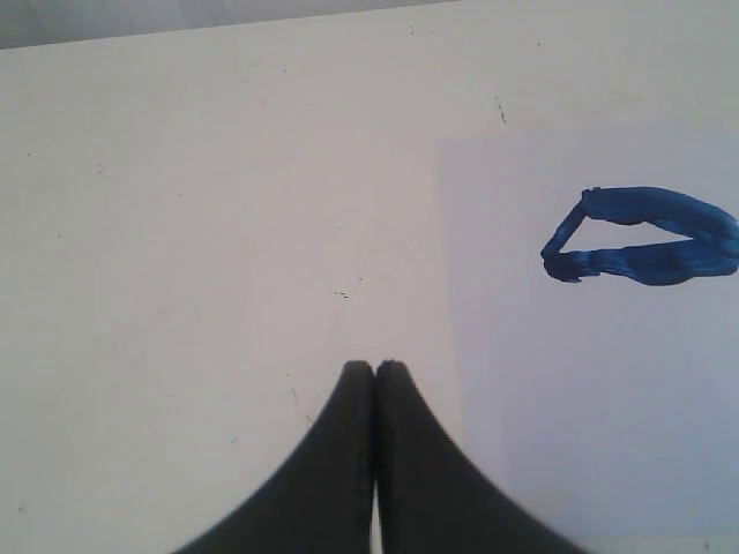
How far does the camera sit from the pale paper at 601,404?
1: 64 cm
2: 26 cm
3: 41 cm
2
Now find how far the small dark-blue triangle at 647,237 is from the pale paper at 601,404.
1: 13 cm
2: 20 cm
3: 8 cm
1
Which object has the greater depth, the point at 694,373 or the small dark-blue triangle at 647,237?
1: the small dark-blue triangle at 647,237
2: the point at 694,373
1
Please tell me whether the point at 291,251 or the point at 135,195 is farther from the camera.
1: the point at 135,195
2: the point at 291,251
1
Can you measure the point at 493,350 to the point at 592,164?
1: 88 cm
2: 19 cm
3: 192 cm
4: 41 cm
2
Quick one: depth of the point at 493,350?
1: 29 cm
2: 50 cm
1
